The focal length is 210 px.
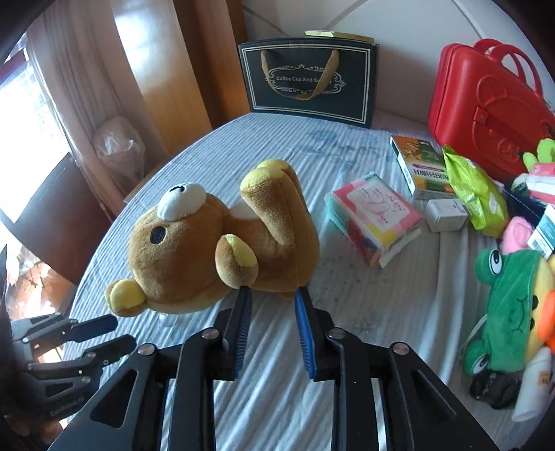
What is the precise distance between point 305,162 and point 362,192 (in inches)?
5.30

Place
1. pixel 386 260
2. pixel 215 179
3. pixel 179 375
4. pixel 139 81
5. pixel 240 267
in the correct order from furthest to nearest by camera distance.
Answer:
pixel 139 81
pixel 215 179
pixel 386 260
pixel 240 267
pixel 179 375

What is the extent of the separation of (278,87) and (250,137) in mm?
140

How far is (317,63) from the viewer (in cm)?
30.0

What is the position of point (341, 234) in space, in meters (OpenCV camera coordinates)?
(0.074, 0.000, 0.228)

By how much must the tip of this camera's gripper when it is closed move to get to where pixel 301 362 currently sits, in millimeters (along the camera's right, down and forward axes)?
(22, 70, 26)

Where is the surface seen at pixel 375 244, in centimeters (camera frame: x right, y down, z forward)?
(9.1, 0.9, 17.8)

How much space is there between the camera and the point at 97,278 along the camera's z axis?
0.22 m

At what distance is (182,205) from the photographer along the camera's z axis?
0.12 meters

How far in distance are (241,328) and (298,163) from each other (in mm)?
280

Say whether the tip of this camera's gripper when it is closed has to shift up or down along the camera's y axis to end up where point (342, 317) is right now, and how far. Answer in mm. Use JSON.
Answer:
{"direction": "down", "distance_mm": 37}

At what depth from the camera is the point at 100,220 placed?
0.91 metres

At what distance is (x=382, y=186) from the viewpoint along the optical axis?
206 millimetres

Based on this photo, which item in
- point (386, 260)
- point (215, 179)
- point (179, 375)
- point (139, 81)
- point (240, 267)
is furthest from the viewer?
point (139, 81)

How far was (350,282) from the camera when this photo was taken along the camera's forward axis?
195 millimetres

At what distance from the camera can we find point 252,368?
155mm

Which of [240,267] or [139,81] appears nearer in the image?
[240,267]

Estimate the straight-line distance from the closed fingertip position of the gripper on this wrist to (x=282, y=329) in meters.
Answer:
0.07

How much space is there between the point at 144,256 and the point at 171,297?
0.100ft

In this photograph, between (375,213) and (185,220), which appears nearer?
(185,220)

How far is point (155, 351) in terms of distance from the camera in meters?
0.06

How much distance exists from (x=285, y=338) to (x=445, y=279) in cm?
18.3

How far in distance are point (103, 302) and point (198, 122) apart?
54.6 centimetres

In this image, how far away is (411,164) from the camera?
264mm

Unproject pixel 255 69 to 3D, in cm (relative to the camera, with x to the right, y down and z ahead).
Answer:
(-4.2, -35.9, 36.0)

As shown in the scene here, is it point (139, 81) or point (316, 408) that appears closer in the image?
point (316, 408)

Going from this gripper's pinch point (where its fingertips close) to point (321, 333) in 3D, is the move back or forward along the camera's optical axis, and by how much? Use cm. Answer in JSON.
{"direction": "back", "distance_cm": 5.2}
